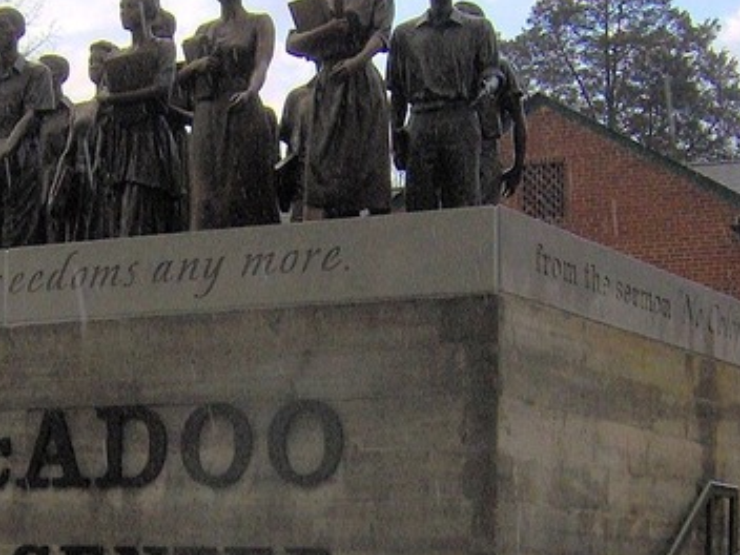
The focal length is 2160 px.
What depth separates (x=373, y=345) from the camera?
1054 cm

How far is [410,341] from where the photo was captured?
10.4m

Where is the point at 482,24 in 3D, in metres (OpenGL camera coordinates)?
(0.63, 1.42, -12.12)

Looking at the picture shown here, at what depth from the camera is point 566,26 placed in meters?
66.7

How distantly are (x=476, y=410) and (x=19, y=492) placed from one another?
2.89 meters

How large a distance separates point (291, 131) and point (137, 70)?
1.02m

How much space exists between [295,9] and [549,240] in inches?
95.1

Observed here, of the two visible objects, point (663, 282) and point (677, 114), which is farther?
point (677, 114)

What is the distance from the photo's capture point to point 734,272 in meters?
30.7

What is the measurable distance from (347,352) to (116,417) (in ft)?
4.88

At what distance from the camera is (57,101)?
14340 millimetres

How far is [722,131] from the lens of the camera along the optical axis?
64.7 m

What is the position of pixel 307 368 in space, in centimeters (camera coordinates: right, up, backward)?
(-31, -46, -1074)

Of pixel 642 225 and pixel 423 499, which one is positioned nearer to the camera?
pixel 423 499

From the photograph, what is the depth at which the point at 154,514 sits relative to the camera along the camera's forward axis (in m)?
11.2

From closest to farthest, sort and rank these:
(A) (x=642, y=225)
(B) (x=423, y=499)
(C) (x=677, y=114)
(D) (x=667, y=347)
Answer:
1. (B) (x=423, y=499)
2. (D) (x=667, y=347)
3. (A) (x=642, y=225)
4. (C) (x=677, y=114)

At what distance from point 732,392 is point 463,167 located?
2469 millimetres

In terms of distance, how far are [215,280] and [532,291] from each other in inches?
65.6

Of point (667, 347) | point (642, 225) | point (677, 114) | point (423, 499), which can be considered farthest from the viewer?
point (677, 114)

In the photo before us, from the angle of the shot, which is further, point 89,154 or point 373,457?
point 89,154

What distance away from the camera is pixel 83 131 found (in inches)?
539

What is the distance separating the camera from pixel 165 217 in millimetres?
13196

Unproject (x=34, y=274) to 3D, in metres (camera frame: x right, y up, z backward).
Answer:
(-1.84, 0.02, -11.79)
